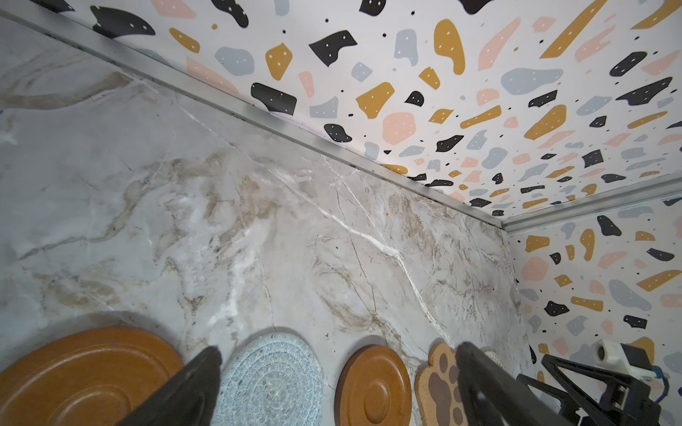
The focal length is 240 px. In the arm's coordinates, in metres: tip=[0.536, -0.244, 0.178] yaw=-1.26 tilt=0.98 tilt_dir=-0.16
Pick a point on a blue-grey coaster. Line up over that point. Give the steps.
Blue-grey coaster: at (271, 380)
Where the gripper would land: (235, 341)
Gap right in the picture ≈ 0.035 m
Gap up in the picture ≈ -0.032 m
Picture right, in the arm's axes = (cos(yaw), sin(yaw)) = (cos(-1.26), sin(-1.26)) = (0.306, -0.952)
Picture up, in the arm's axes = (-sin(yaw), cos(yaw)) = (0.952, 0.306)
Move = gap right × picture right + gap up × picture up = 0.035 × (0.306, -0.952) + (-0.032) × (0.952, 0.306) = (-0.020, -0.043) m
Goal = tip + move = (0.536, -0.244) + (-0.020, -0.043) = (0.516, -0.287) m
Distance to move = √((-0.020)² + (-0.043)²) = 0.047 m
Lined up before moving (within 0.02 m)? 0.047 ≥ 0.02, so no
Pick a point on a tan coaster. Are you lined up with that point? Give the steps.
Tan coaster: at (439, 398)
Where the gripper would land: (235, 341)
Gap right in the picture ≈ 0.280 m
Gap up in the picture ≈ -0.077 m
Picture right, in the arm's axes = (cos(yaw), sin(yaw)) = (cos(-1.26), sin(-1.26)) = (0.306, -0.952)
Picture up, in the arm's axes = (-sin(yaw), cos(yaw)) = (0.952, 0.306)
Move = gap right × picture right + gap up × picture up = 0.280 × (0.306, -0.952) + (-0.077) × (0.952, 0.306) = (0.012, -0.290) m
Goal = tip + move = (0.536, -0.244) + (0.012, -0.290) = (0.548, -0.534) m
Distance to move = √(0.012² + (-0.290)²) = 0.290 m
Lined up (within 0.02 m)? 0.290 ≥ 0.02, so no
